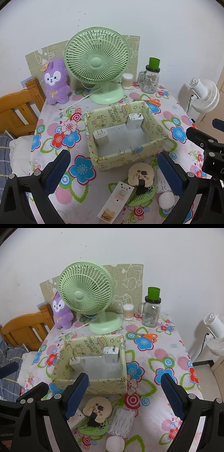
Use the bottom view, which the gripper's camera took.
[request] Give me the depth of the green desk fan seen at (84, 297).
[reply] 0.304 m
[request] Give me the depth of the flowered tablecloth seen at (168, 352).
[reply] 0.390 m
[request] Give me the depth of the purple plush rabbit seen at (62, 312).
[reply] 0.465 m
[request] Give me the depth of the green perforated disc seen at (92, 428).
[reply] 0.214 m
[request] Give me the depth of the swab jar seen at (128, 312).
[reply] 0.505 m
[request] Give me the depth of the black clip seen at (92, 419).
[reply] 0.226 m
